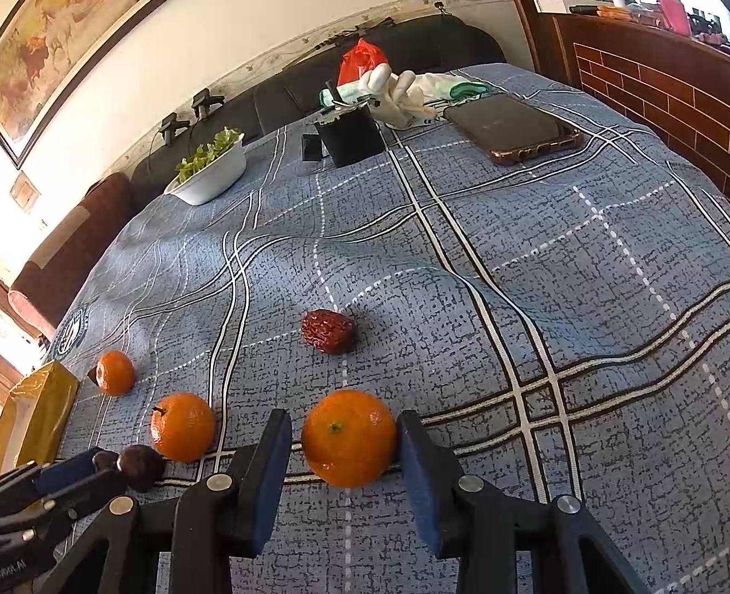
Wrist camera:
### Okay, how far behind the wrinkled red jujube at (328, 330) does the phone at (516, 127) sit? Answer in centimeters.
7.4

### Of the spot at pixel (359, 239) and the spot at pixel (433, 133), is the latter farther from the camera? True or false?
true

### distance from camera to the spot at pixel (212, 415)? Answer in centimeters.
15.0

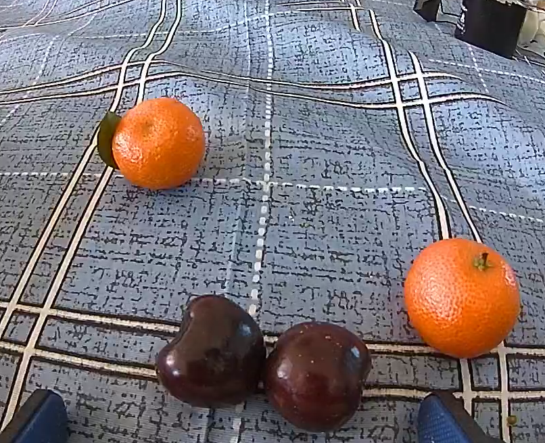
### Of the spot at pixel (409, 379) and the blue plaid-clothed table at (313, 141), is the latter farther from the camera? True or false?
true

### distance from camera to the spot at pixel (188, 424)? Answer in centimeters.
10.3

